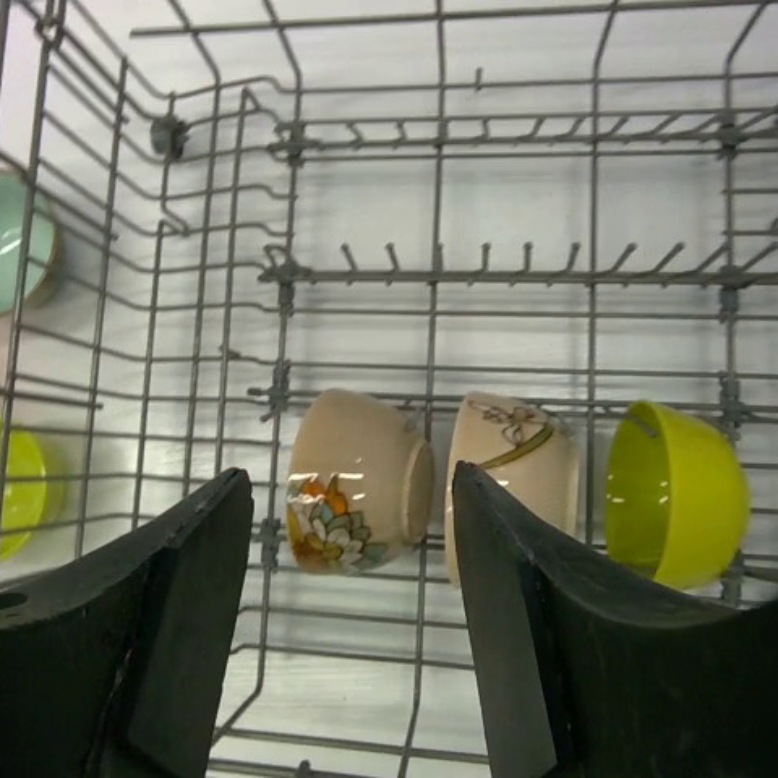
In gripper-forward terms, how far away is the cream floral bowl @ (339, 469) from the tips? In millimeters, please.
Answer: 108 mm
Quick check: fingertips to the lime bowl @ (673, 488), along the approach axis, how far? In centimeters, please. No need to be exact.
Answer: 8 cm
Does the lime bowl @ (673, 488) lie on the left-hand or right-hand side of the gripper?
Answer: right
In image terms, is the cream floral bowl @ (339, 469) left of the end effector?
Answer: yes
